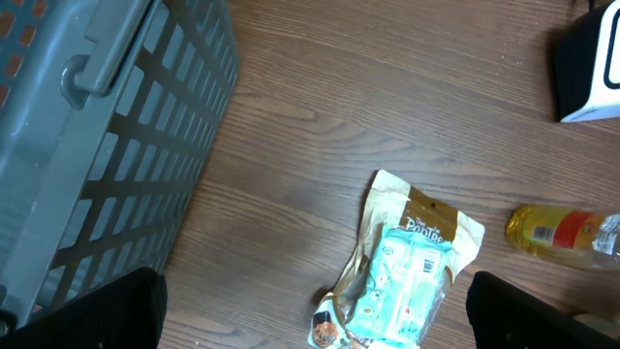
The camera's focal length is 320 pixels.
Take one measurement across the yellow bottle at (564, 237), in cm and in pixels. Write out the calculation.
Physical size ≈ 5.9 cm
Edge pixels: (561, 262), (568, 208)
Size in pixels = √((568 - 561)² + (262 - 208)²) = 54 px
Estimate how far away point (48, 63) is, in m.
0.38
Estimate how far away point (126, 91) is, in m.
0.16
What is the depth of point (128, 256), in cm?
25.0
